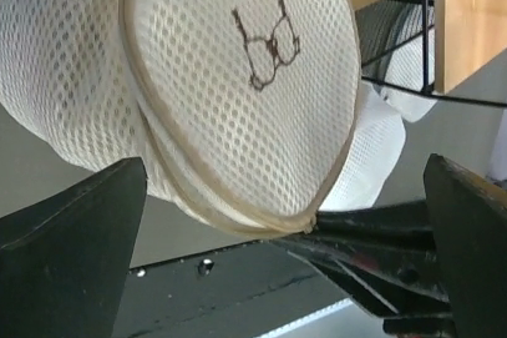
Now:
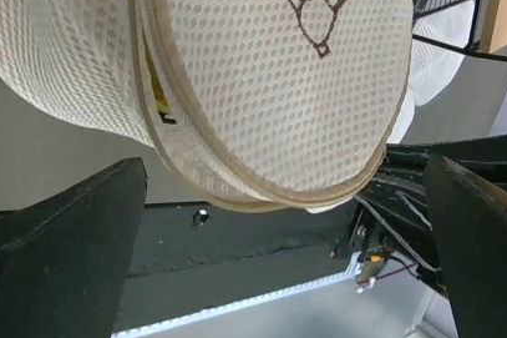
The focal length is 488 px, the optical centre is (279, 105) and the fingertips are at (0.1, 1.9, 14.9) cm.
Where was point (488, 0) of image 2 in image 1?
[435, 41]
